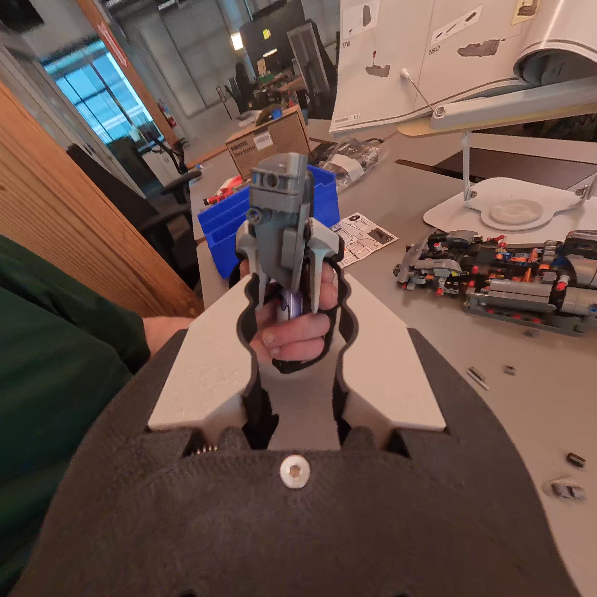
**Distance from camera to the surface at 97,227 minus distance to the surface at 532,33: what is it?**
0.345 metres

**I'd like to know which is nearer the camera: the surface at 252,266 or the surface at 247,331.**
The surface at 247,331

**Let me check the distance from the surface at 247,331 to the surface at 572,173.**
0.594 metres

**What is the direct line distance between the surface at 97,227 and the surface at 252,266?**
0.600 metres

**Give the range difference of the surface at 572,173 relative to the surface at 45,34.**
-3.661 metres

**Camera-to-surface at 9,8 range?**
3.608 metres

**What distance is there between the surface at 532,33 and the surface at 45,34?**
7.056 metres

